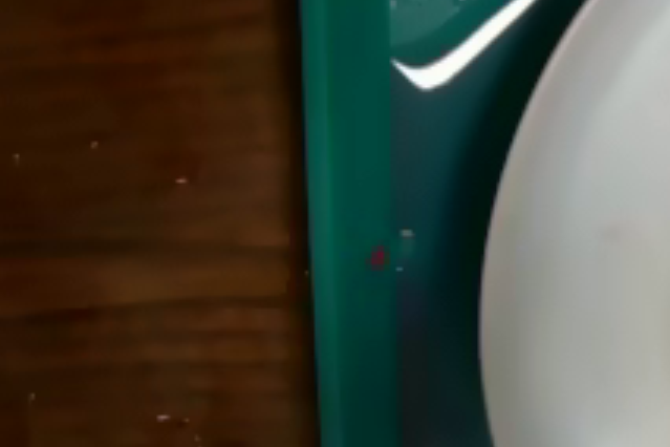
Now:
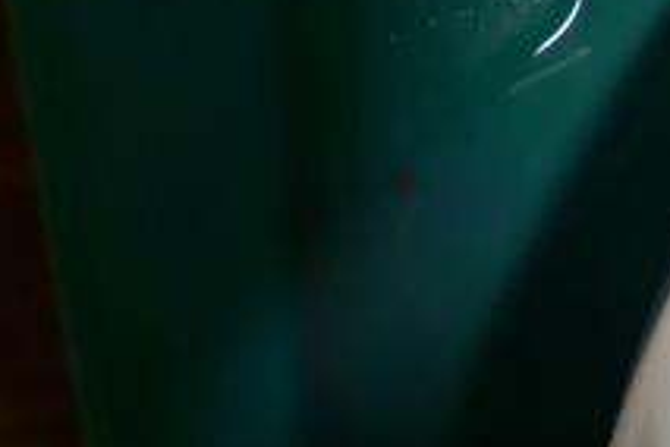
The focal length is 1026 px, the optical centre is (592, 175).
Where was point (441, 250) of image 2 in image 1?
[460, 89]
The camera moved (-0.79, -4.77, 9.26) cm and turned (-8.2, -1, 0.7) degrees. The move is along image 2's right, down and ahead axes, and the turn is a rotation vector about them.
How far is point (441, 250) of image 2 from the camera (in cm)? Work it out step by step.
Match in image 1: (460, 89)
Lens distortion: small
Corrected for the turn = (460, 89) rotated by (8.2, 1, -0.7) degrees = (473, -60)
Parallax in y = -60 - 250 = -310 px
Pixels from centre = -60 - 175 = -235 px
Depth = (focal length · move down - pixels from centre · move ahead) / parallax = (1026 · (-4.77) - (-235) · 9.26) / (-310) = (-4894.02 - (-2176.1)) / (-310) = -2717.92 / (-310) = 8.8 cm
